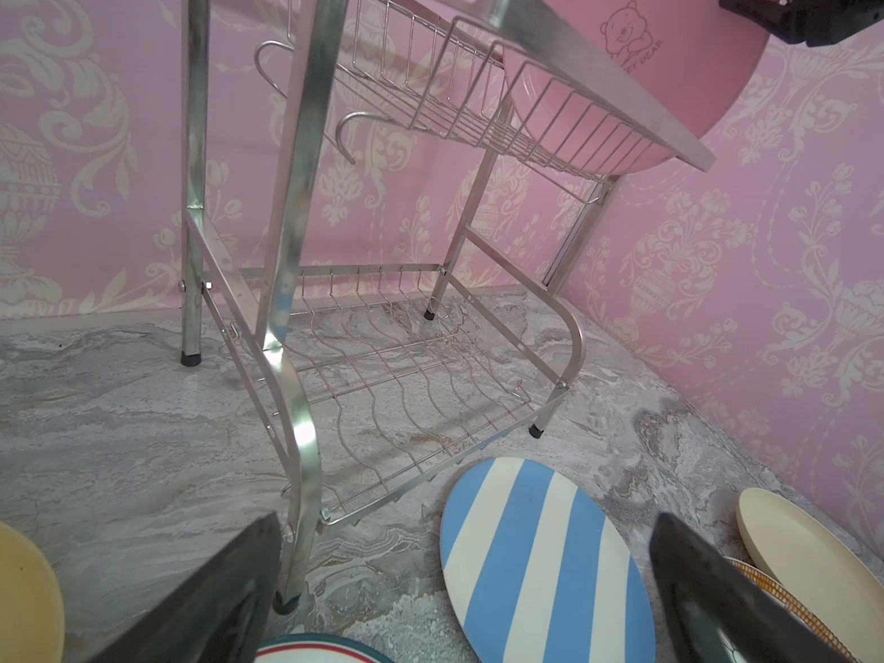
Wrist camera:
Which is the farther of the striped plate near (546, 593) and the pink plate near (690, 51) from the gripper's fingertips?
the pink plate
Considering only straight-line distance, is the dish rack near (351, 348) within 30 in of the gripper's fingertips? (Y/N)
Y
